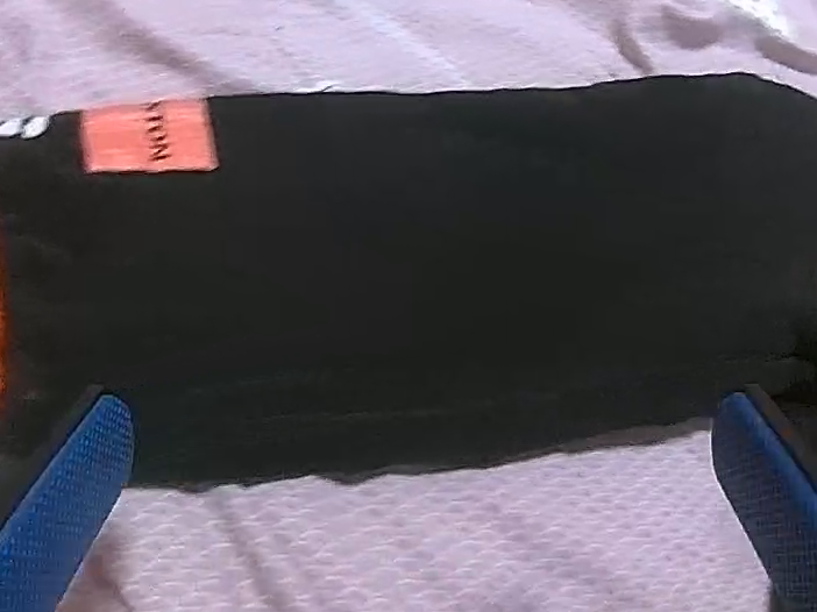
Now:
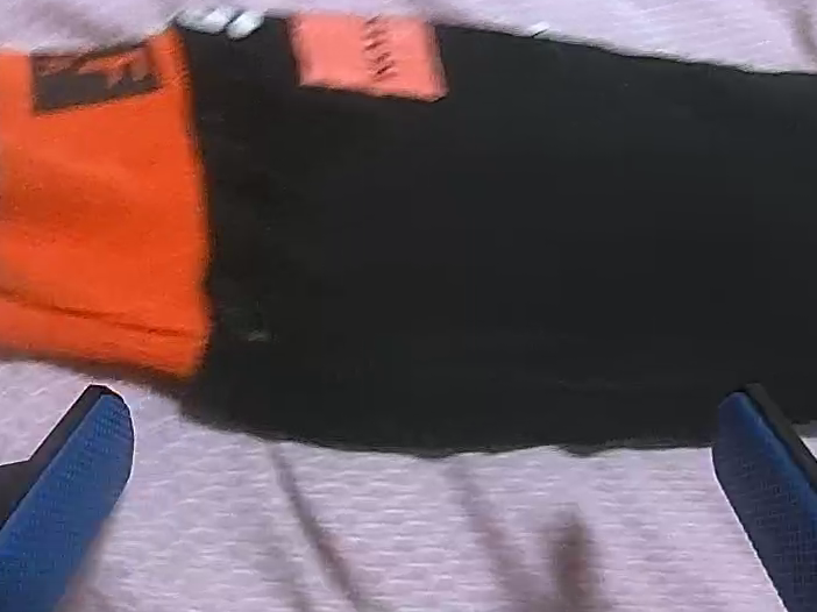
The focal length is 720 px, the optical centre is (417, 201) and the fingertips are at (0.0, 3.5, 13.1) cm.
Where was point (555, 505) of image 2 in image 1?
[311, 529]
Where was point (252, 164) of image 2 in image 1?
[42, 250]
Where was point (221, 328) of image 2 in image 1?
[9, 391]
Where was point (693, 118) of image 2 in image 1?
[491, 144]
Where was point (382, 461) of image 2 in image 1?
[148, 495]
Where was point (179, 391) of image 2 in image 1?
out of view
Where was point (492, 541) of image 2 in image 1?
[252, 563]
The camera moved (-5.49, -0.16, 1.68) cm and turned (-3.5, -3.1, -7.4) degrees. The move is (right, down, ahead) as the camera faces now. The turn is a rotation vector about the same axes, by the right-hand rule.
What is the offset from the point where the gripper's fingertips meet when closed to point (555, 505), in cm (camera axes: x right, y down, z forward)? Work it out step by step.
Same point in image 1: (311, 529)
Lens distortion: too large to triangulate
Depth by eye ~ 14.7 cm
Right of the camera ~ 3.1 cm
Down from the camera ~ 6.7 cm
From the fingertips = (right, down, depth) - fingertips = (3.1, 6.7, 14.7) - (0.0, 3.5, 13.1) = (3.1, 3.2, 1.6) cm
Between the fingers? no
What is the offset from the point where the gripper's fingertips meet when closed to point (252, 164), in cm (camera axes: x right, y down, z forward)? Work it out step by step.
Same point in image 1: (42, 250)
Lens distortion: too large to triangulate
Depth by eye ~ 16.4 cm
Right of the camera = (x - centre x) * depth / focal length = (252 - 417) * 16.4 / 720 = -3.8 cm
Down from the camera = (y - centre y) * depth / focal length = (164 - 201) * 16.4 / 720 = -0.8 cm
From the fingertips = (right, down, depth) - fingertips = (-3.8, -0.8, 16.4) - (0.0, 3.5, 13.1) = (-3.8, -4.3, 3.3) cm
Between the fingers? no
